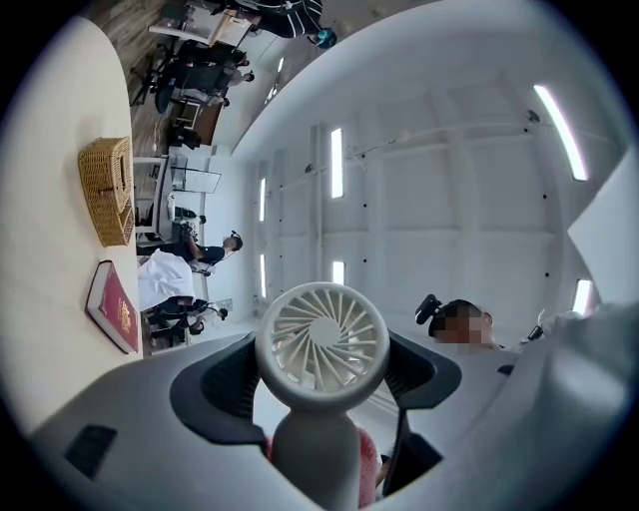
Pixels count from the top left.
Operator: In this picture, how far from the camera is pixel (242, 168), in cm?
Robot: About 454.4 centimeters.
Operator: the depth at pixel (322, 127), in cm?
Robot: About 316.0 centimeters.
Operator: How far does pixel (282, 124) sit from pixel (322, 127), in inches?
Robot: About 41.4 inches.
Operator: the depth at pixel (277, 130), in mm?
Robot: About 3242 millimeters.
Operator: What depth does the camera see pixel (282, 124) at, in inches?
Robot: About 119.5 inches.
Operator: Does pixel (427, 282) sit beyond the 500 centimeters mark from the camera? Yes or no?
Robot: No.
